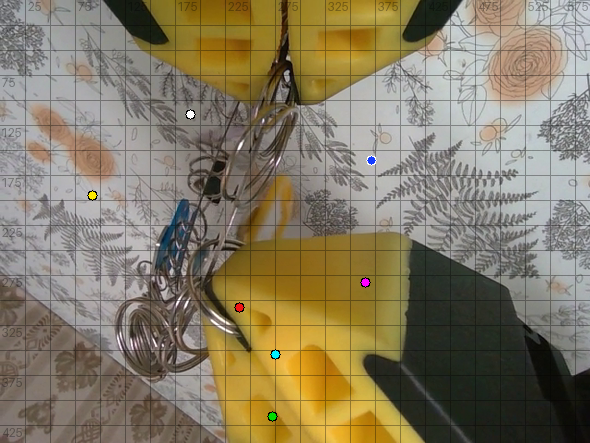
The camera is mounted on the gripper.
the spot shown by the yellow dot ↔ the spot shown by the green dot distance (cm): 34
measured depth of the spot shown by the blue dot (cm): 27
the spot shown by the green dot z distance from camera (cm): 8
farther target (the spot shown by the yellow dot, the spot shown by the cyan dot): spot shown by the yellow dot
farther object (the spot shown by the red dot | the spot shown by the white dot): spot shown by the white dot
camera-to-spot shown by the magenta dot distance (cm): 6
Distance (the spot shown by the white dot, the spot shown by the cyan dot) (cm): 25
